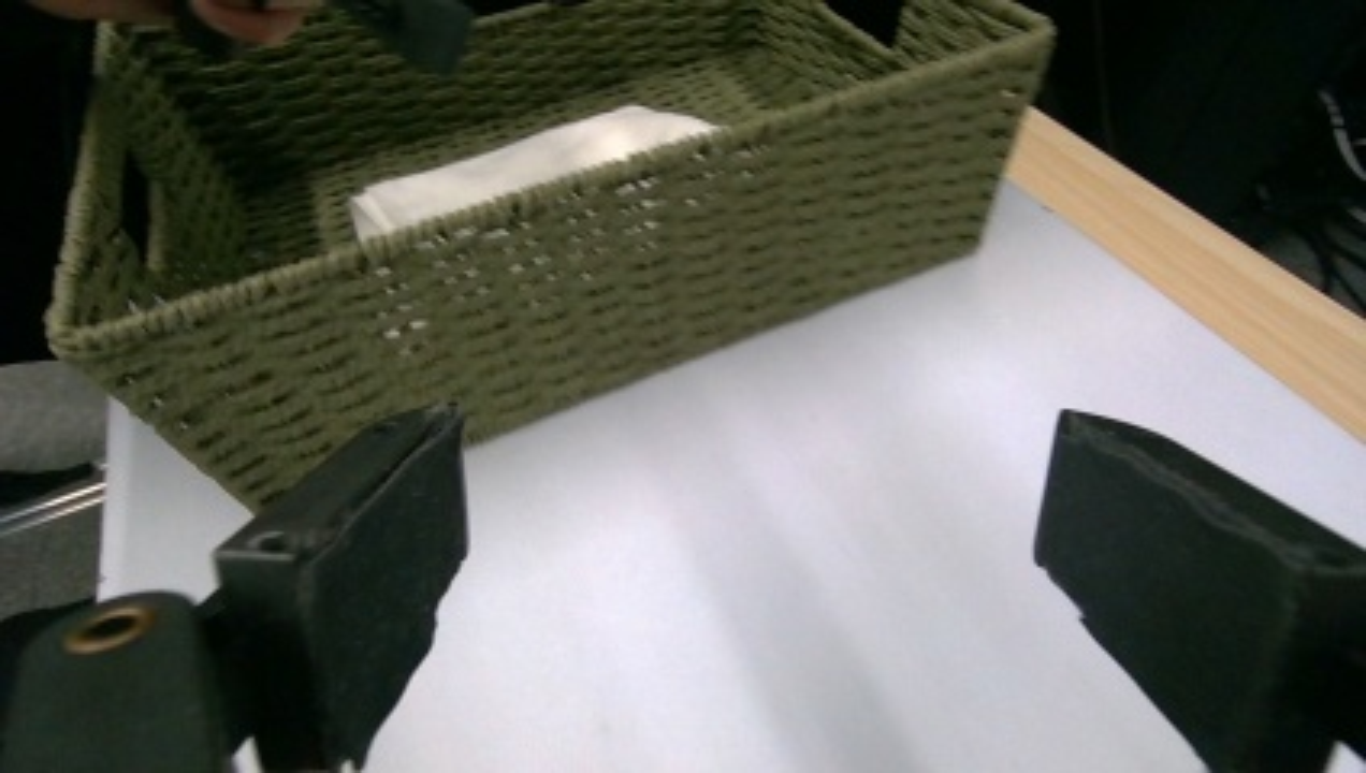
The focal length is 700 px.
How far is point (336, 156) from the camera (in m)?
0.447
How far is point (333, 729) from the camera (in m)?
0.064
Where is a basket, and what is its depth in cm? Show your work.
Position in the image: (645, 275)
Edges: (63, 268), (980, 231)
Span in pixels = sqrt((980 - 63)^2 + (268 - 231)^2) = 918 px
Real span: about 38.6 cm
Distance = focal length * real span / span in pixels = 700 * 38.6 / 918 = 29.4 cm
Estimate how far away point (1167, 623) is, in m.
0.074
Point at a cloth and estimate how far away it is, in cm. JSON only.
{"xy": [533, 159], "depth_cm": 41.0}
